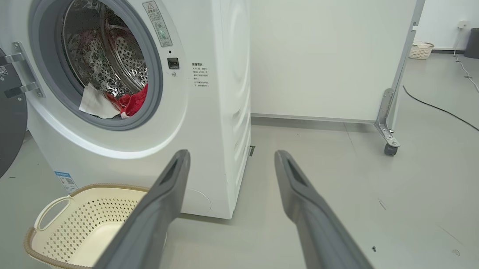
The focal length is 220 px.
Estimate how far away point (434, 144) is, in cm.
82.1
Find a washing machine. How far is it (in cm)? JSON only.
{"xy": [215, 110], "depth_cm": 43.2}
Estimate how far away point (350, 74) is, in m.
0.840
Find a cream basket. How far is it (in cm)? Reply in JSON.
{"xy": [82, 229], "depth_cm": 58.4}
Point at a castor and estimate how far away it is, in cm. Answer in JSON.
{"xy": [389, 147], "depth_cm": 78.3}
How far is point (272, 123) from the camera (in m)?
1.130
